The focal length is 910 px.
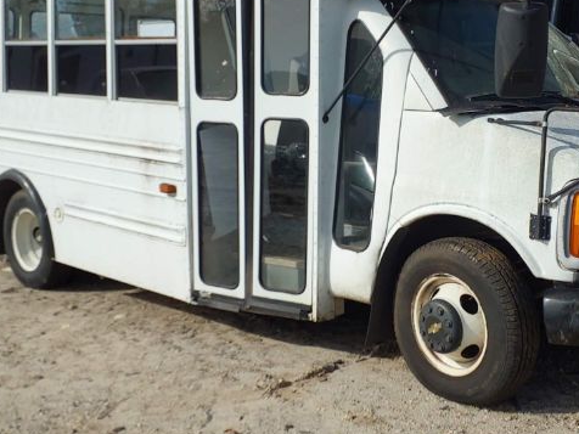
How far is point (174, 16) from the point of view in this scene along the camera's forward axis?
5559 millimetres

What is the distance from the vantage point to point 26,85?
22.9 ft

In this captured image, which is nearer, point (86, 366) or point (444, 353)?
point (444, 353)

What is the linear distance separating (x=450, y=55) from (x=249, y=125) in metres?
1.23

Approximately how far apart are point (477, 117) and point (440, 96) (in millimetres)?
237

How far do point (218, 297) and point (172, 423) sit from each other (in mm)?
1126

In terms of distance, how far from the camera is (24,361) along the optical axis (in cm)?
562

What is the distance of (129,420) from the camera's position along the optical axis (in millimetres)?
4681

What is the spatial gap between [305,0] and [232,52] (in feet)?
1.90

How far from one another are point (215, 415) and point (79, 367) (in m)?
1.17

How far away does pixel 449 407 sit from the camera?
462 centimetres

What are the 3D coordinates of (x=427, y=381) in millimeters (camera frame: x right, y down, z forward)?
(715, 848, 4726)

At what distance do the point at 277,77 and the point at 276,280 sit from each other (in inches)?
46.0

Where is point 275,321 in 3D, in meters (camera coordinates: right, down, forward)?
(-0.09, 0.70, 6.17)

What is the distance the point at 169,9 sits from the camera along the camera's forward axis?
5.60 m

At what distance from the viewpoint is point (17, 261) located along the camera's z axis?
739cm

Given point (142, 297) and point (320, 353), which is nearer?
point (320, 353)

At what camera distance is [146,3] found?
5790 millimetres

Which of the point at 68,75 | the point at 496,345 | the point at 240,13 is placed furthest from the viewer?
the point at 68,75

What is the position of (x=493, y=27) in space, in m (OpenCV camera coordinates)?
(1.14, -1.06, 5.00)

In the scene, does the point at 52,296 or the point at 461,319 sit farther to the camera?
the point at 52,296

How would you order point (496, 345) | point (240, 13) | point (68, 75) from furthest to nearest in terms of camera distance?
point (68, 75)
point (240, 13)
point (496, 345)

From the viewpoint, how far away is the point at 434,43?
4.80 meters
